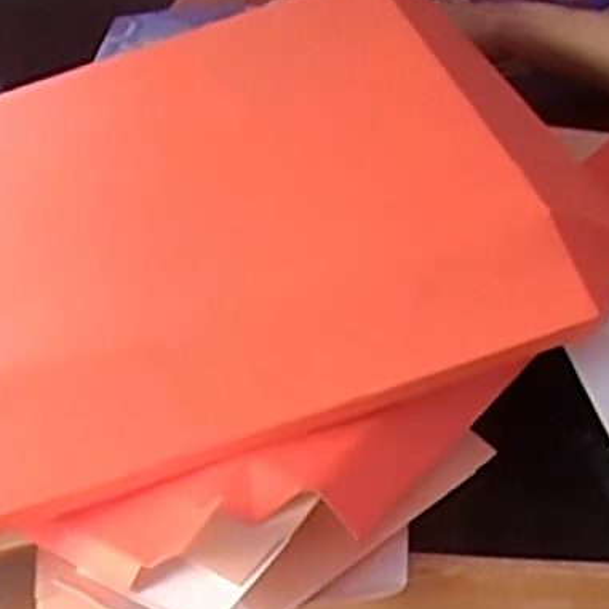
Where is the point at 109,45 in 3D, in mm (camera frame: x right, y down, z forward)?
(-230, -307, 1174)

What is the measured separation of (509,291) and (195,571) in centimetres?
18.6

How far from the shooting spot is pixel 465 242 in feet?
1.56

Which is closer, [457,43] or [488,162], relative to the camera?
[488,162]

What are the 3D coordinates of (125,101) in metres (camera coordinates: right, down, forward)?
(-0.130, -0.148, 0.723)

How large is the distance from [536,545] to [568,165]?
0.21 meters

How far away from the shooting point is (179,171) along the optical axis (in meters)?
0.70

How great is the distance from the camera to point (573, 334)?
1.456 feet

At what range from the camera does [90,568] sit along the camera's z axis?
1.441 ft

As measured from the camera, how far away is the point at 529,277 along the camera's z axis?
451mm

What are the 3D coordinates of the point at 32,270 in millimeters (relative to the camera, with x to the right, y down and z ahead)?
(-191, -25, 717)

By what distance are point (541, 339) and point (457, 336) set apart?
5.5 centimetres

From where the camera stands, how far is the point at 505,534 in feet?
1.57

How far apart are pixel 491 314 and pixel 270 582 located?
0.16m

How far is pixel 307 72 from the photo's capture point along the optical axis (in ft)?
2.10

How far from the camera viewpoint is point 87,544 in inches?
17.47

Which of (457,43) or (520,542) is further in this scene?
(457,43)

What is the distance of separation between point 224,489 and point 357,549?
0.06m

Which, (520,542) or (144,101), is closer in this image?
(520,542)

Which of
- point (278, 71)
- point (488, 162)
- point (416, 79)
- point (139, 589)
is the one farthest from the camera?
point (278, 71)

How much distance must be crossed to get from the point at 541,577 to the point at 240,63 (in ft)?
1.35

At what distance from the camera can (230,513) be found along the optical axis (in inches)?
16.48

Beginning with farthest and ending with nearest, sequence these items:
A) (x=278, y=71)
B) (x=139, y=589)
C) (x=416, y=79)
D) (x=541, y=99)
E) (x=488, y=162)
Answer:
(x=541, y=99), (x=278, y=71), (x=416, y=79), (x=488, y=162), (x=139, y=589)
